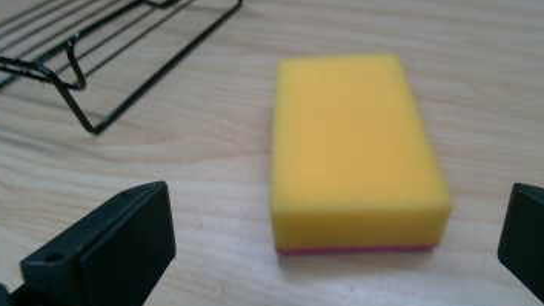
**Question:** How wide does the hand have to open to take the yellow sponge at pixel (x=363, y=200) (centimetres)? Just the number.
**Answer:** 6.8

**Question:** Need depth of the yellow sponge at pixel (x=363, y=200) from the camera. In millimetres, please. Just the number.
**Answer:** 124

